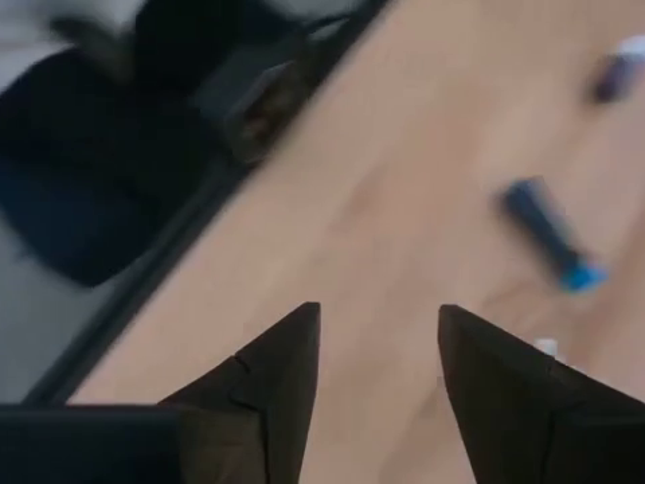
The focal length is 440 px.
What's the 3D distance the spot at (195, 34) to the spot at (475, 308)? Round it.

26 cm.

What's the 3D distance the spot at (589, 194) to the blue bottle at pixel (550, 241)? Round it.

5 cm.

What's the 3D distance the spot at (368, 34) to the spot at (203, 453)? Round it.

29 cm.

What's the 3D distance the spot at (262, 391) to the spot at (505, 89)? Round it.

26 cm.

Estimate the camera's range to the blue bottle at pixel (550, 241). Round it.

22 cm.

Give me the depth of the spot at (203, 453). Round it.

4 cm.

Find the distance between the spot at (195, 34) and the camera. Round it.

30 cm.

